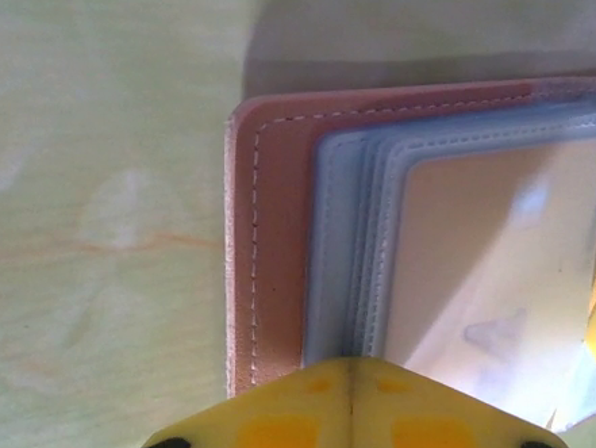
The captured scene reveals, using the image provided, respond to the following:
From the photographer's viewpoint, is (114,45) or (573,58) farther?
(573,58)

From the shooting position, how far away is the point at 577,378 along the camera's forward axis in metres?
0.131

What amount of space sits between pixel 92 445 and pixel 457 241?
0.068 meters

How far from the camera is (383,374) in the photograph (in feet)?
0.275

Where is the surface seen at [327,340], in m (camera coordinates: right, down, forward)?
(0.005, 0.019, 0.090)

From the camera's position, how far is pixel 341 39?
76 millimetres

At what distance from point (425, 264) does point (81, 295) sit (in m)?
0.053

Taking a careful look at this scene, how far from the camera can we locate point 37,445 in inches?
3.32

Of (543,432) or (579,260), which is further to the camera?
(579,260)

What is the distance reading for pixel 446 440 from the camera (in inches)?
2.63

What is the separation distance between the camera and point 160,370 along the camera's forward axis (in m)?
0.088

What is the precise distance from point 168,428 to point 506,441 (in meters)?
0.043

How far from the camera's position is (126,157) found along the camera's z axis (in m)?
0.070

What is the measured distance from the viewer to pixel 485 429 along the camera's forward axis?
0.067 m

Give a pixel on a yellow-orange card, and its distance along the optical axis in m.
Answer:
[495,255], 0.096 m

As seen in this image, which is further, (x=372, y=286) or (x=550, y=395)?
(x=550, y=395)

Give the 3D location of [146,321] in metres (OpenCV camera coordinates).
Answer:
(-0.023, 0.014, 0.083)

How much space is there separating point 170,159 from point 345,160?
2.4 centimetres
